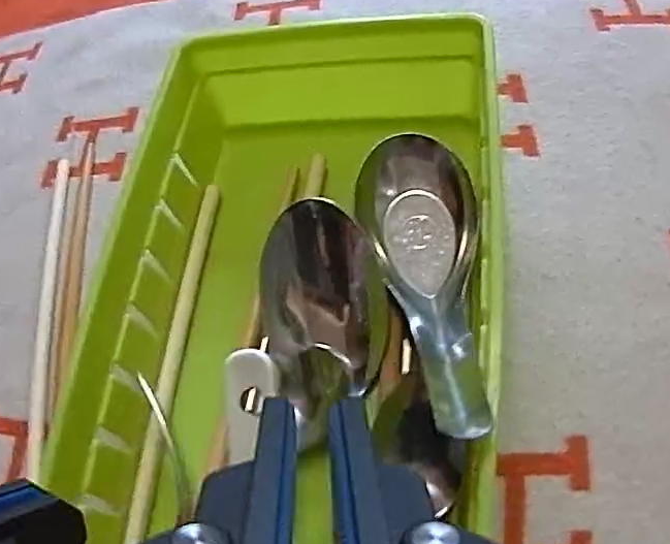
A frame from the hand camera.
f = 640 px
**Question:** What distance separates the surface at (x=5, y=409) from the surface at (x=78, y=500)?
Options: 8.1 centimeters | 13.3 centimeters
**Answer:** 8.1 centimeters

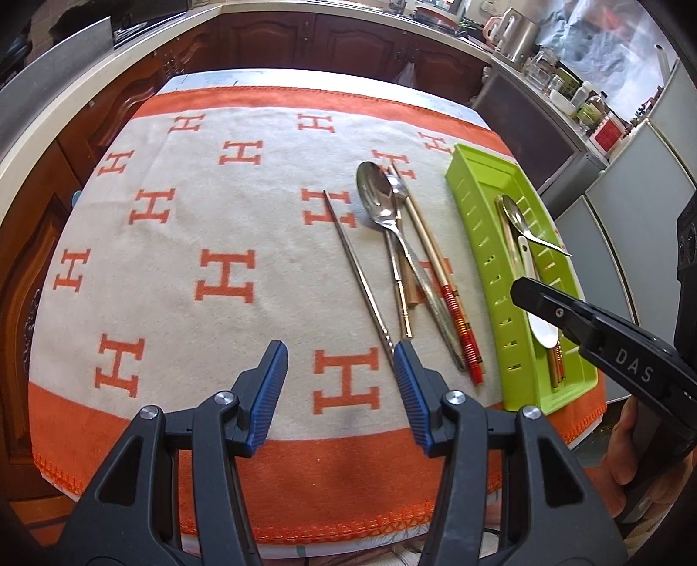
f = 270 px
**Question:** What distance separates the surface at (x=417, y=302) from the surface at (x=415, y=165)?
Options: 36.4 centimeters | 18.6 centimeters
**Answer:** 18.6 centimeters

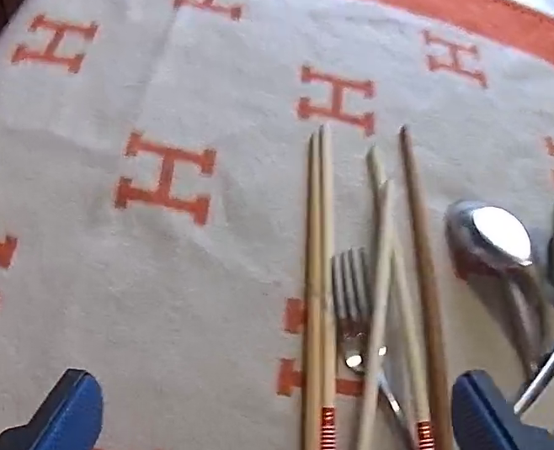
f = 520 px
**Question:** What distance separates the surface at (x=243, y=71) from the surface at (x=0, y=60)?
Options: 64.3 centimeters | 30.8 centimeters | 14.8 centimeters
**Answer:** 14.8 centimeters

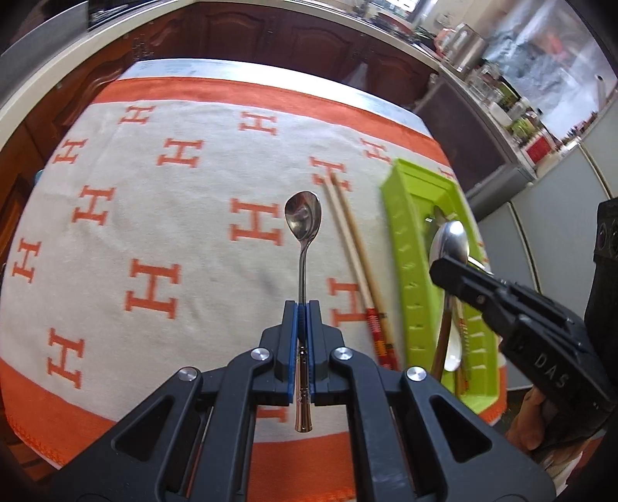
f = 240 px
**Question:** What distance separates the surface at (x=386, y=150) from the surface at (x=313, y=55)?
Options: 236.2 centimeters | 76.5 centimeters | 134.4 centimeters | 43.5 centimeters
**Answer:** 76.5 centimeters

